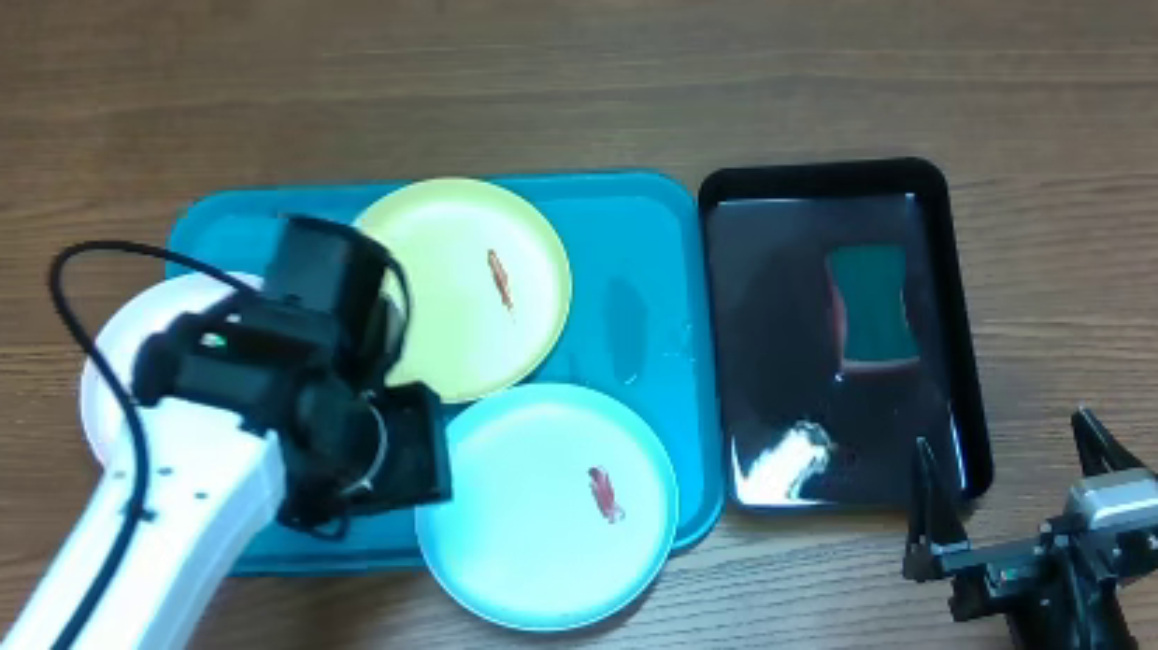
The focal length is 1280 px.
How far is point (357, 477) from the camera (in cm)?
69.0
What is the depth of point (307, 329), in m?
0.617
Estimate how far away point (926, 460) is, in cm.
72.8
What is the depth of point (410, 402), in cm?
72.6
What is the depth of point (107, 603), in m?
0.466
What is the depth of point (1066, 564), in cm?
68.7
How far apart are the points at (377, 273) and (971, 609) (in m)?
0.372
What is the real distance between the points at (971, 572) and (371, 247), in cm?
36.4
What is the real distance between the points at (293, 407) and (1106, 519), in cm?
48.0
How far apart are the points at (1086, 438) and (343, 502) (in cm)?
43.0
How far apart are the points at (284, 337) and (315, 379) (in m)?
0.024
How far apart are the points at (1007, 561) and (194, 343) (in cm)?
43.3
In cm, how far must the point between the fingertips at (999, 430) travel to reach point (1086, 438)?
5.0
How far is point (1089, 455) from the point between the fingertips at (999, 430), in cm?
5.4
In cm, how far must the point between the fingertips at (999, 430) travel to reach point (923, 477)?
6.2
